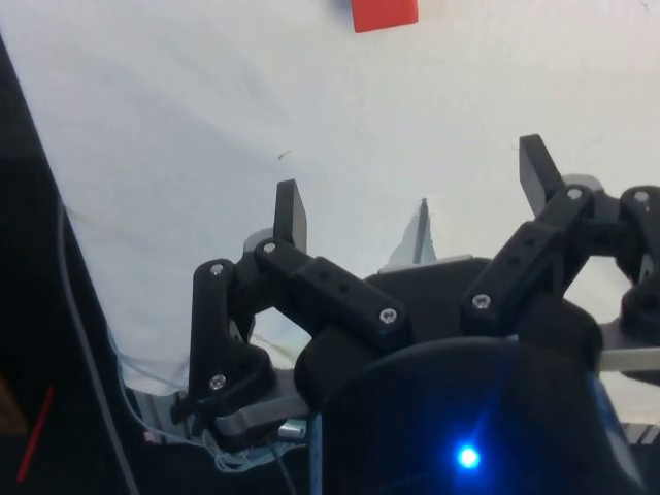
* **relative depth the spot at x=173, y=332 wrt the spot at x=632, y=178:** 17 cm
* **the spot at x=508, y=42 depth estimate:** 54 cm
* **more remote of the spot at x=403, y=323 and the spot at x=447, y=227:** The spot at x=447, y=227
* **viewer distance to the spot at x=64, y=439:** 104 cm
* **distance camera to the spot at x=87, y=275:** 76 cm
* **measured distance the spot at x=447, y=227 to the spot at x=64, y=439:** 75 cm
